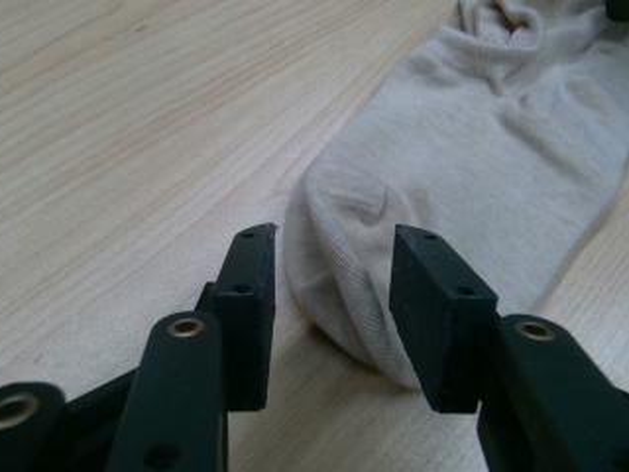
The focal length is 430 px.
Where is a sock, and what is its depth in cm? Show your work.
Pixel: (478, 154)
Endpoints: (378, 93), (571, 254)
Span in pixels = √((571 − 378)² + (254 − 93)²) = 251 px
Actual span ≈ 8.9 cm
Depth = focal length × actual span ÷ span in pixels = 430 × 8.9 ÷ 251 = 15.2 cm
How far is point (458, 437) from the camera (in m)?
0.113
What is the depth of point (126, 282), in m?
0.134
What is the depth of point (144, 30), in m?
0.190
